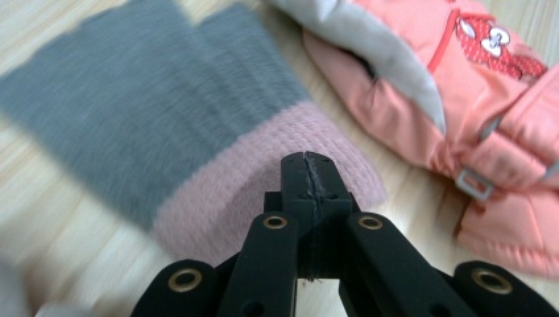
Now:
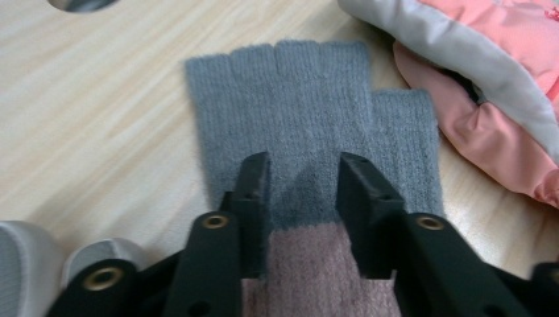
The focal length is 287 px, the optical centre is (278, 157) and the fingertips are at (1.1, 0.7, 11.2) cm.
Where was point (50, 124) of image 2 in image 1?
out of view
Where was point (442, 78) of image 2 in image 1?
[342, 57]
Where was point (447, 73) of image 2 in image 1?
[346, 51]
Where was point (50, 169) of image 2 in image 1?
out of view
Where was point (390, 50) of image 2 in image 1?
[301, 36]
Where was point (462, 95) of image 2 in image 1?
[361, 73]
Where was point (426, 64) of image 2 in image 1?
[327, 43]
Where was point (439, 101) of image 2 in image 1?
[341, 79]
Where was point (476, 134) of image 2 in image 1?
[375, 110]
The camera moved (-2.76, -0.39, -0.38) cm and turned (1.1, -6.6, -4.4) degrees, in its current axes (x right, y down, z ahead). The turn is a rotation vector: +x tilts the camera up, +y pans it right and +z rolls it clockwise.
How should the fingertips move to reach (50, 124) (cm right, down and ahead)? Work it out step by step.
Same point in image 1: out of view, so can't triangulate
Depth ≈ 13.7 cm
Right of the camera = (x - centre x) × depth / focal length = (50 - 278) × 13.7 / 287 = -10.9 cm
Down from the camera = (y - centre y) × depth / focal length = (124 - 157) × 13.7 / 287 = -1.6 cm
From the fingertips = (right, down, depth) - fingertips = (-10.9, -1.6, 13.7) - (1.1, 0.7, 11.2) = (-12.0, -2.3, 2.5) cm
Would the fingertips close on that exact spot? no
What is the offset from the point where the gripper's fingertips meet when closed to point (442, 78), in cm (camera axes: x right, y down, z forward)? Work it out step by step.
Same point in image 1: (342, 57)
Lens distortion: small
Without the rotation = (342, 57) rotated by (-1.1, 6.6, 4.4) degrees = (385, 66)
Shift in x = 385 - 442 = -57 px
Pixels from centre = 385 - 278 = 107 px
Depth = (focal length × move right - pixels from centre × move ahead) / shift = (287 × (-2.76) - 107 × (-0.38)) / (-57) = (-792.12 - (-40.66)) / (-57) = -751.46 / (-57) = 13.2 cm
Right of the camera = (x - centre x) × depth / focal length = (442 - 278) × 13.2 / 287 = 7.5 cm
Down from the camera = (y - centre y) × depth / focal length = (78 - 157) × 13.2 / 287 = -3.6 cm
From the fingertips = (right, down, depth) - fingertips = (7.5, -3.6, 13.2) - (1.1, 0.7, 11.2) = (6.4, -4.3, 2.0) cm
Would the fingertips close on that exact spot? no
